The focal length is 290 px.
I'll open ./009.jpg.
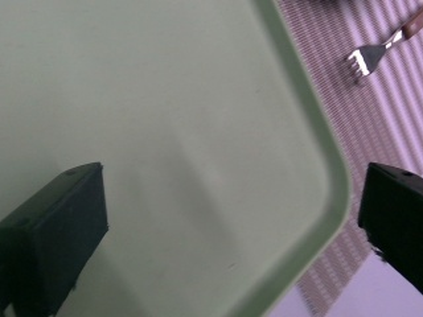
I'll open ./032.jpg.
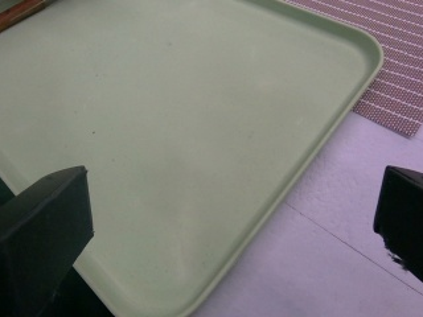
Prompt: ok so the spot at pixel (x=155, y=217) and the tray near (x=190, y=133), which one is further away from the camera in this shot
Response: the tray near (x=190, y=133)

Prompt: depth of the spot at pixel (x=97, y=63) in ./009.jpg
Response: 12.1 centimeters

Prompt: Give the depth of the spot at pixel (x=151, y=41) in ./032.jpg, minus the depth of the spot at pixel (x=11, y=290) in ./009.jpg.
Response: 21.1 centimeters

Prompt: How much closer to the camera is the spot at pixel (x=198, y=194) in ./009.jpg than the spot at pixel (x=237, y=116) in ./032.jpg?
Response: 7.8 centimeters

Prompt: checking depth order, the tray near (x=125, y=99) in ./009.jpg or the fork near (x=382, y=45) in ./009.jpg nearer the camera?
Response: the tray

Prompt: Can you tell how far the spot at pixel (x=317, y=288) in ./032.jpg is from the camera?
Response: 15.9 centimeters

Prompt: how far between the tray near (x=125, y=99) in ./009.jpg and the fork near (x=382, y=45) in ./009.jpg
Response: 22.0 centimeters

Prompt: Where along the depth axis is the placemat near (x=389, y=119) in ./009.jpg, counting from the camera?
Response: 23.6 centimeters

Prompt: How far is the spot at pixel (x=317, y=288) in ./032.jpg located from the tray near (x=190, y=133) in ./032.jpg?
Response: 13.1 centimeters

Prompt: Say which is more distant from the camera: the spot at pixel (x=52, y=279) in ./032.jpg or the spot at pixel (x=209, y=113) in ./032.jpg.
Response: the spot at pixel (x=209, y=113) in ./032.jpg

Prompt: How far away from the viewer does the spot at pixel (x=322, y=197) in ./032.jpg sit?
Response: 18.4 centimeters

